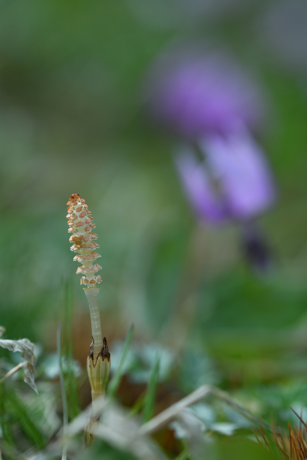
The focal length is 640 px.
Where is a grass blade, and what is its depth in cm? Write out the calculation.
Position in the image: (121, 363)
Opposite edges: (110, 395), (132, 323)
Size in the image = sqrt((132 - 110)**2 + (395 - 323)**2) = 75 px
True size ~ 2.1 cm
Depth = focal length * true size / size in the image = 640 * 2.1 / 75 = 17.9 cm
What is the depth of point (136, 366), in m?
0.22
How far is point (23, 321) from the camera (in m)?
0.24
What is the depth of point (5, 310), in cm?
24.3
